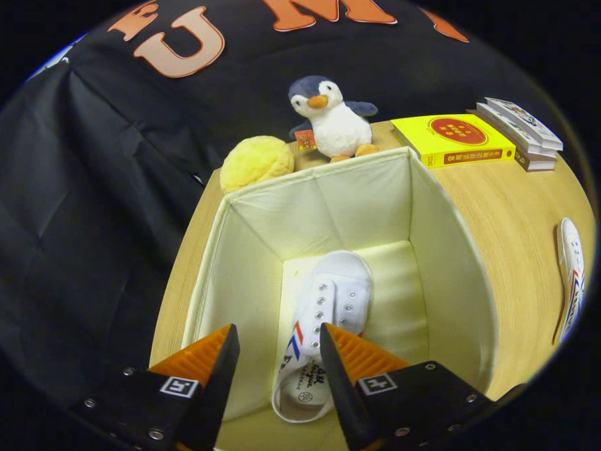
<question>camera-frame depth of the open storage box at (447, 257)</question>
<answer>Estimated at 5.6in.</answer>
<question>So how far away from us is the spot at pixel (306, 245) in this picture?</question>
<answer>The depth is 10.9in.</answer>
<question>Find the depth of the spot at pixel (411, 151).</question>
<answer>Its depth is about 6.4in.</answer>
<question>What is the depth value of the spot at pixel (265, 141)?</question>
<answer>15.8in.</answer>
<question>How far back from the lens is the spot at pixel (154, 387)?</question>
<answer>About 1.8in from the camera.</answer>
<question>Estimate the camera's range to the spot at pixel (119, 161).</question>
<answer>That's 23.0in.</answer>
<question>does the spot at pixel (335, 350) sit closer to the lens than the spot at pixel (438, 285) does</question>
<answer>yes</answer>
